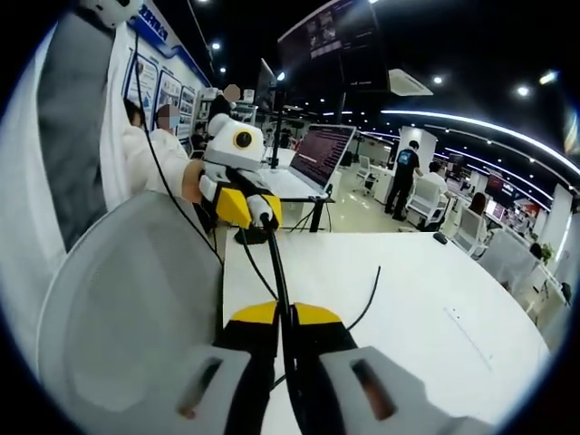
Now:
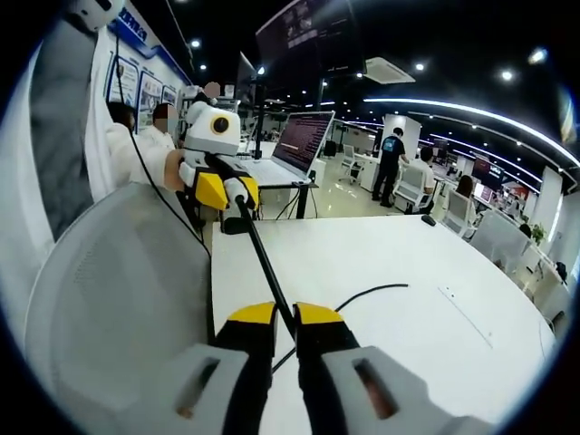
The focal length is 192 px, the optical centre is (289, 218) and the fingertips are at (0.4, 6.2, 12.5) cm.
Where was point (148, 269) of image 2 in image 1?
[161, 278]
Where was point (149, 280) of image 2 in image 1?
[161, 288]
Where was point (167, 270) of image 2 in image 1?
[180, 279]
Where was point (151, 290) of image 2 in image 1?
[163, 298]
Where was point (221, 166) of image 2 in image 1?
[243, 182]
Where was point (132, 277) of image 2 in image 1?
[145, 286]
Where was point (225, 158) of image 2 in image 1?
[246, 173]
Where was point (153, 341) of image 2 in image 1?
[162, 345]
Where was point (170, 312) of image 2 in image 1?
[181, 318]
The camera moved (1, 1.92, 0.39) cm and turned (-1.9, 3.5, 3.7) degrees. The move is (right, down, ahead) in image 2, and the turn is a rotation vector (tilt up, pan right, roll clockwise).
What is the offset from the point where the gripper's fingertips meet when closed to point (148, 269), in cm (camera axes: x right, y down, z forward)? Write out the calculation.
Match in image 1: (161, 278)
Lens distortion: too large to triangulate
Depth ≈ 22.2 cm
Right of the camera ≈ -21.3 cm
Down from the camera ≈ 7.7 cm
From the fingertips = (right, down, depth) − fingertips = (-21.3, 7.7, 22.2) − (0.4, 6.2, 12.5) = (-21.7, 1.5, 9.7) cm
Between the fingers? no
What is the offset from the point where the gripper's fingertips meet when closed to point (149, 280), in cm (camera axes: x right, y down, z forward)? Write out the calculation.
Match in image 1: (161, 288)
Lens distortion: too large to triangulate
Depth ≈ 21.5 cm
Right of the camera ≈ -20.8 cm
Down from the camera ≈ 9.2 cm
From the fingertips = (right, down, depth) − fingertips = (-20.8, 9.2, 21.5) − (0.4, 6.2, 12.5) = (-21.2, 3.0, 9.0) cm
Between the fingers? no
